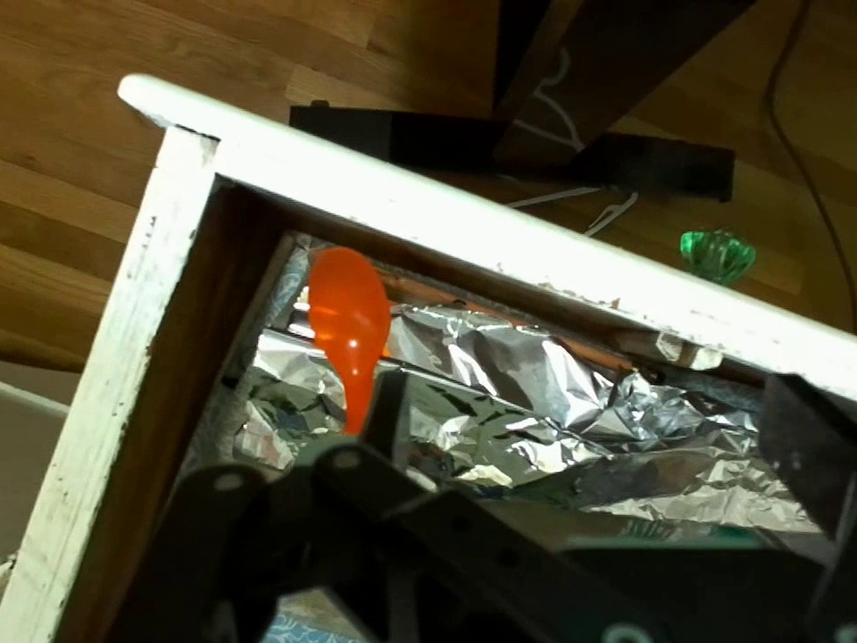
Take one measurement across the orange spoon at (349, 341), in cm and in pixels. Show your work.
Actual size ~ 3.0 cm
Edge pixels: (314, 341), (386, 341)
Apparent size = 386 - 314 = 72 px
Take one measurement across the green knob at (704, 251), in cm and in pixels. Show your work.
Actual size ~ 3.0 cm
Edge pixels: (679, 242), (749, 267)
Apparent size = sqrt((749 - 679)**2 + (267 - 242)**2) = 74 px
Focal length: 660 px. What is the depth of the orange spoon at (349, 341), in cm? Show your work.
Depth = focal length * actual size / apparent size = 660 * 3.0 / 72 = 27.5 cm
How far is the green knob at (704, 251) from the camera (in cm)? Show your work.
Depth = focal length * actual size / apparent size = 660 * 3.0 / 74 = 26.8 cm
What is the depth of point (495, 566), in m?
0.08
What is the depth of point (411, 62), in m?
0.97
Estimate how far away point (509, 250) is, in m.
0.23
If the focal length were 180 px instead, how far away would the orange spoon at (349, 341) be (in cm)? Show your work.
Depth = focal length * actual size / apparent size = 180 * 3.0 / 72 = 7.5 cm
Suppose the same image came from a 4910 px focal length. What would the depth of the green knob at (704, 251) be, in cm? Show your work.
Depth = focal length * actual size / apparent size = 4910 * 3.0 / 74 = 199.1 cm
